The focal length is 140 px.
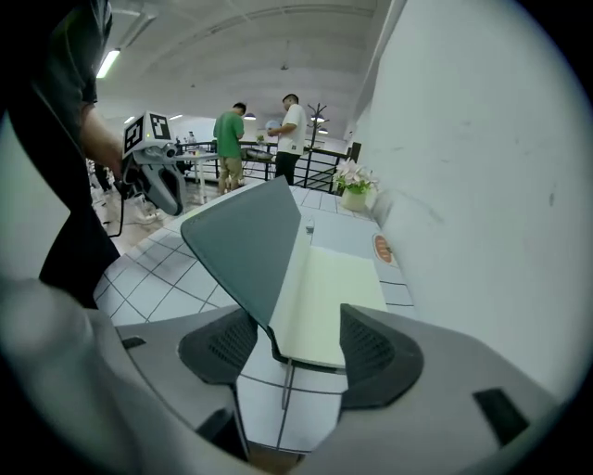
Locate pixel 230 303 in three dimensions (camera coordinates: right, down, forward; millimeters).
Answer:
(-99, 97, 177)

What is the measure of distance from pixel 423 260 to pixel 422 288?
0.197ft

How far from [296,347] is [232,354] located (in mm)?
95

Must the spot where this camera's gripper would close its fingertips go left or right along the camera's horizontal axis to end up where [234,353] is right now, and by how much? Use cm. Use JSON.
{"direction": "left", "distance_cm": 3.6}

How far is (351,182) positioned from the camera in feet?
1.600

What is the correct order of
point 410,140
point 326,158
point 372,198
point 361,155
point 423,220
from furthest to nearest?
point 326,158
point 361,155
point 372,198
point 410,140
point 423,220

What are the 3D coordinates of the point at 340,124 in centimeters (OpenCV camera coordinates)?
(138.7, -373.3, 383.6)

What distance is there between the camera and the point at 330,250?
1.020 ft

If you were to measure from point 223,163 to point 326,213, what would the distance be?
2.029m

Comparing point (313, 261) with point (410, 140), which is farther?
point (410, 140)

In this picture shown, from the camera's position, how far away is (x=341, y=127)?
389.1 centimetres

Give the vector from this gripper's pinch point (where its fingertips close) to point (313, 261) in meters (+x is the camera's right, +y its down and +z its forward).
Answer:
(0.036, -0.004, 0.165)

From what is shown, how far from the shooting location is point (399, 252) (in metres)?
0.327

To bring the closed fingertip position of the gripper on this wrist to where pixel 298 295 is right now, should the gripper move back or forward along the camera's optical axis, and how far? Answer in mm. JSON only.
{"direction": "forward", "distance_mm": 94}

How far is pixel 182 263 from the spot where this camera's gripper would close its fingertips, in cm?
24.1

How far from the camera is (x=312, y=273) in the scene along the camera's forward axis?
0.244 m

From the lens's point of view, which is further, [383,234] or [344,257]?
[383,234]

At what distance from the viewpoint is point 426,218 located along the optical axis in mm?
250

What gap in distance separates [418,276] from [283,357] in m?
0.291

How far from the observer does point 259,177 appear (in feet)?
9.520

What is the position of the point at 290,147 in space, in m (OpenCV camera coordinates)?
(-0.104, -1.090, 1.532)

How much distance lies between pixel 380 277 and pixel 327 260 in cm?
11.8

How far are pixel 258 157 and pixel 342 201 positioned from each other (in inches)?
76.60

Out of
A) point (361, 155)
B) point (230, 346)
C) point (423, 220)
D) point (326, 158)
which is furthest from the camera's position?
point (326, 158)

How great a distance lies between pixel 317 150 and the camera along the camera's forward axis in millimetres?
2280

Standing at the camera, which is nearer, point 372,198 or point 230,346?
point 230,346

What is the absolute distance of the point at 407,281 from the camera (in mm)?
255
